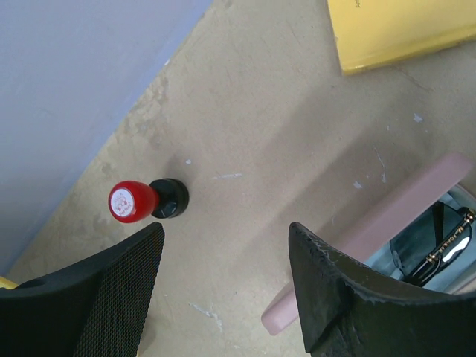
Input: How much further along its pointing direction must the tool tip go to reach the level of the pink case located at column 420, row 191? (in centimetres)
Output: 2.1 cm.
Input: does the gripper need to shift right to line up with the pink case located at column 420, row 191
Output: Yes.
